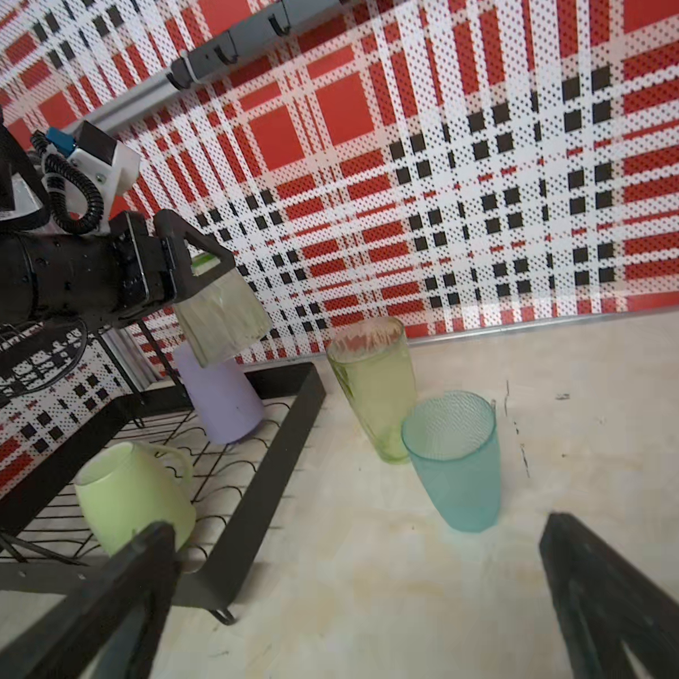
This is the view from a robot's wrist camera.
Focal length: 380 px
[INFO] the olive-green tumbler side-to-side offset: left 5.3 inches
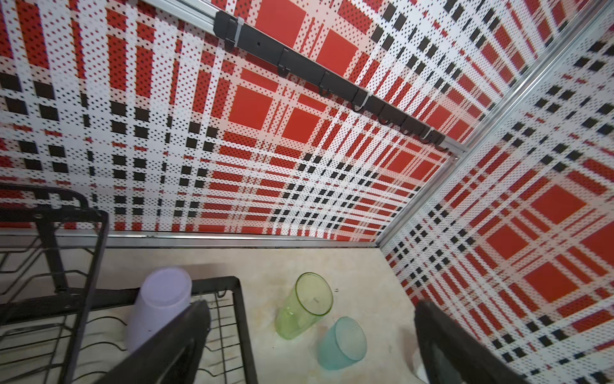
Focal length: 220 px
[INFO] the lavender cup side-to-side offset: left 7.8 inches
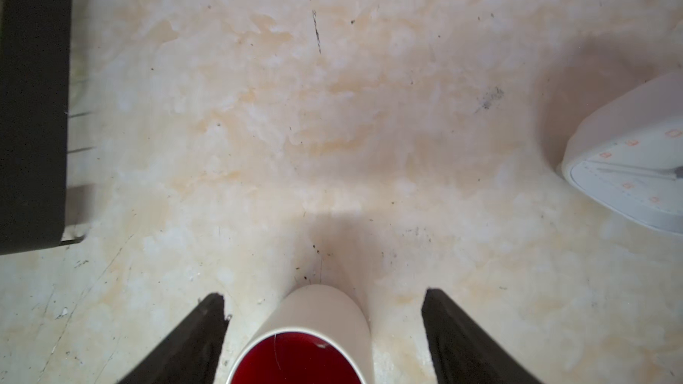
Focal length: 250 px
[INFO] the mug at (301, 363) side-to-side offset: left 0.7 inches
